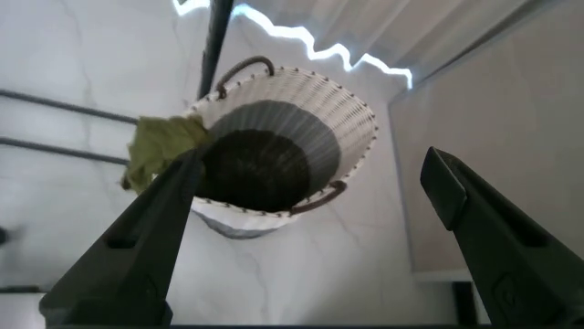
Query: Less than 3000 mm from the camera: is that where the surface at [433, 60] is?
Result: Yes.
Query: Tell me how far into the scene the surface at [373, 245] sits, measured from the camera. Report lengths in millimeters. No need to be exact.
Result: 1175 mm.
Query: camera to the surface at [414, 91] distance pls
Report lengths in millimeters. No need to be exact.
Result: 1363 mm.
